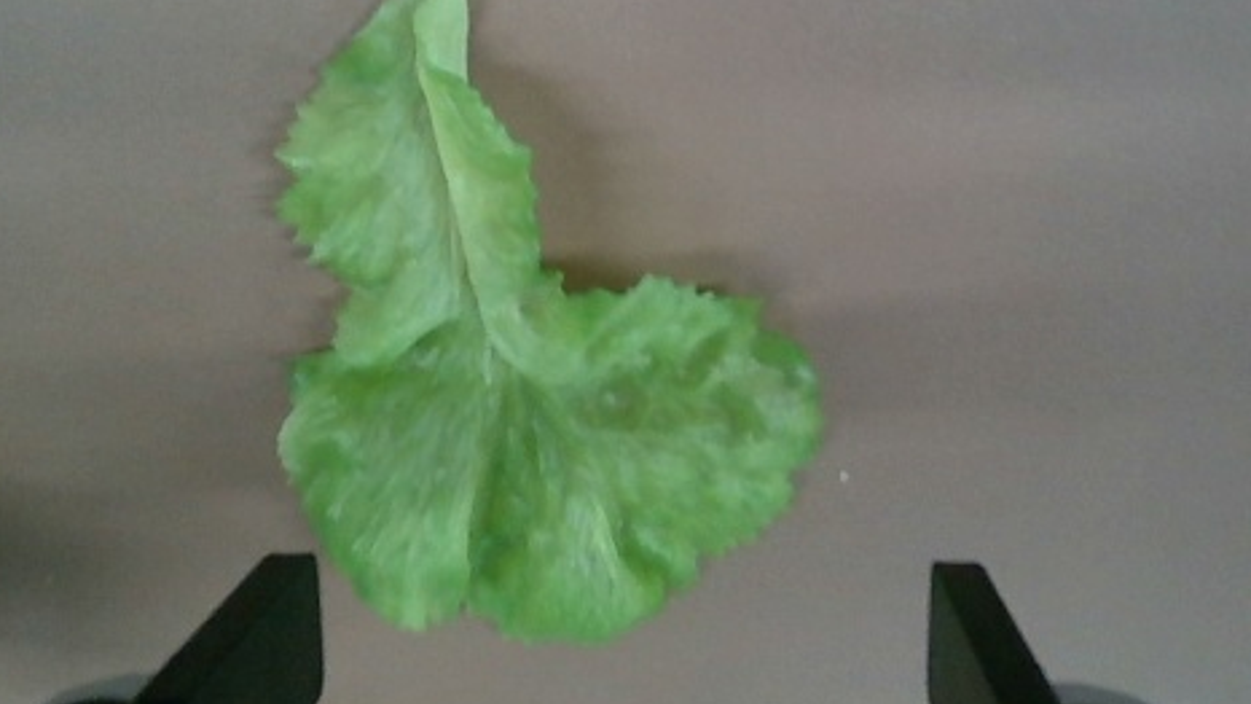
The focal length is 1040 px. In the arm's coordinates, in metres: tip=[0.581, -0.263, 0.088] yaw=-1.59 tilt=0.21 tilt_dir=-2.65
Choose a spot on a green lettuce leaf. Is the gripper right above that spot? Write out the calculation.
Green lettuce leaf: at (514, 450)
Going straight down, the gripper lands at: (616, 381)
Offset right in the picture ~ -0.025 m
Offset up in the picture ~ -0.021 m
Picture right, in the arm's axes = (cos(yaw), sin(yaw)) = (cos(-1.59), sin(-1.59)) = (-0.019, -1.000)
Picture up, in the arm's axes = (-sin(yaw), cos(yaw)) = (1.000, -0.019)
Move = offset right * picture right + offset up * picture up = -0.025 * (-0.019, -1.000) + (-0.021) * (1.000, -0.019) = (-0.021, 0.025) m
Goal = tip + move = (0.581, -0.263) + (-0.021, 0.025) = (0.560, -0.238) m
Length of the move = sqrt((-0.021)**2 + 0.025**2) = 0.033 m
Lined up (within 0.02 m)? 0.033 >= 0.02, so no
